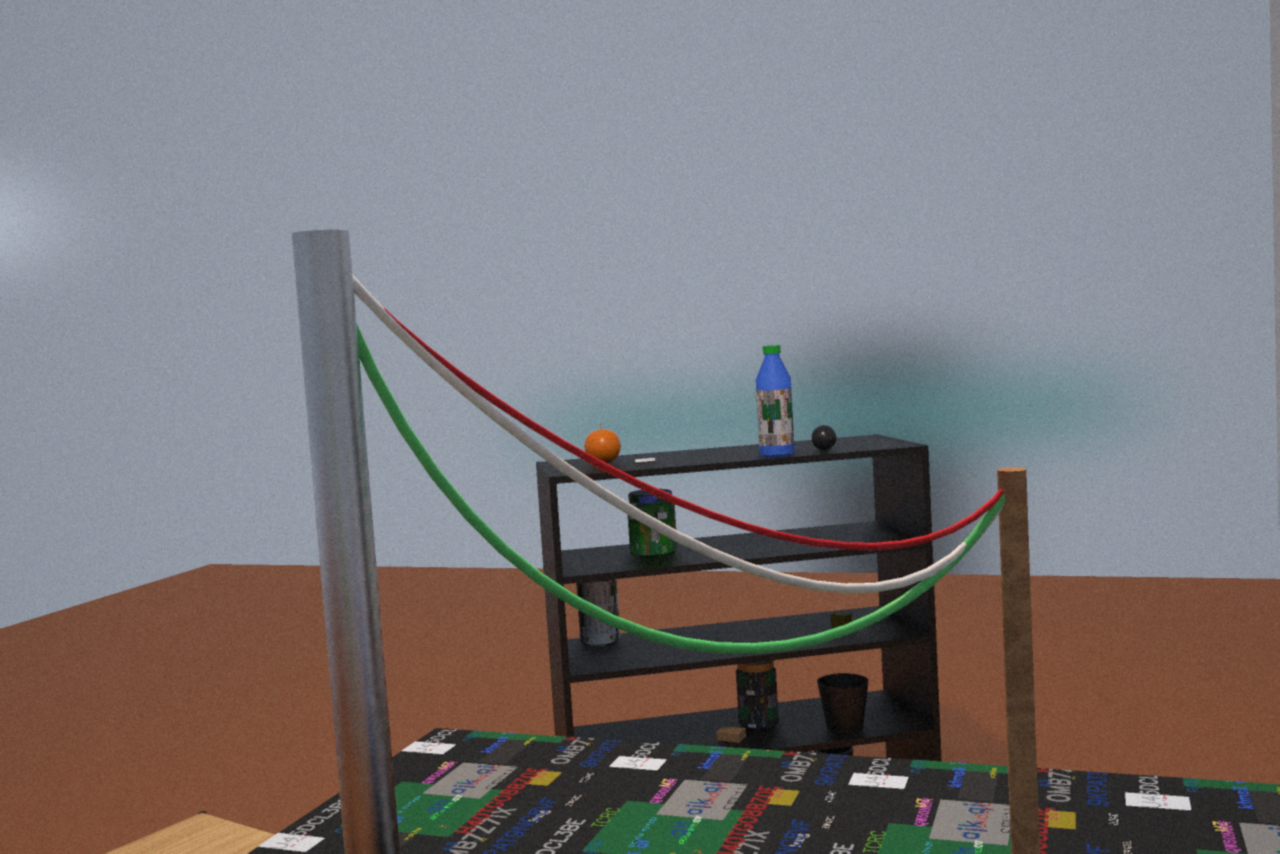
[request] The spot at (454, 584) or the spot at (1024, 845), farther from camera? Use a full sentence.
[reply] Comparing the spot at (454, 584) with the spot at (1024, 845), the object at greater depth is the spot at (454, 584).
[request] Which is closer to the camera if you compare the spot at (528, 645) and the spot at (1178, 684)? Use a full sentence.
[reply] From the camera's viewpoint, the closer of the spot at (528, 645) and the spot at (1178, 684) is the spot at (1178, 684).
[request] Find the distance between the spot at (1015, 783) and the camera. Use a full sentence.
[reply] Looking through the camera, the spot at (1015, 783) is about 0.55 meters away.
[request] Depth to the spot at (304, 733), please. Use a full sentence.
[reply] The depth of the spot at (304, 733) is 3.29 meters.
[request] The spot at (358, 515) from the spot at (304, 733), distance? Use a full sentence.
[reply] The spot at (304, 733) lies at a distance from the spot at (358, 515) of about 3.10 meters.
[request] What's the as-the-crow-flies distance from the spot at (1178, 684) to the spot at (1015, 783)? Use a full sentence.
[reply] Between the spot at (1178, 684) and the spot at (1015, 783), the distance is 3.03 meters.
